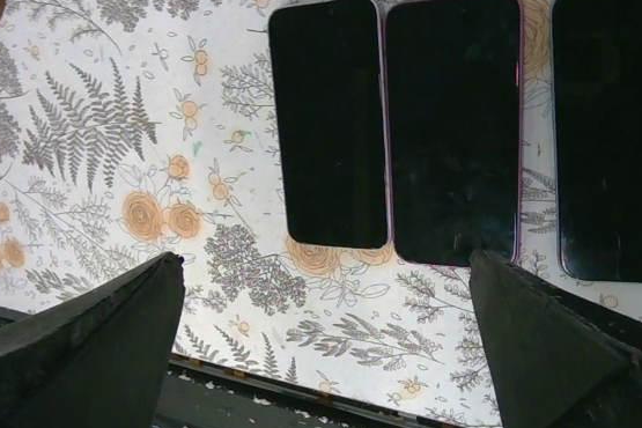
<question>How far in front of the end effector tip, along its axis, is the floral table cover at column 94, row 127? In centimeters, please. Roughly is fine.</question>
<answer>21 cm</answer>
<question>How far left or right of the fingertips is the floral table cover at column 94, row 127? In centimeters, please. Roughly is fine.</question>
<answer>left by 18 cm</answer>
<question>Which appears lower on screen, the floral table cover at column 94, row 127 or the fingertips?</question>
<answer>the fingertips</answer>
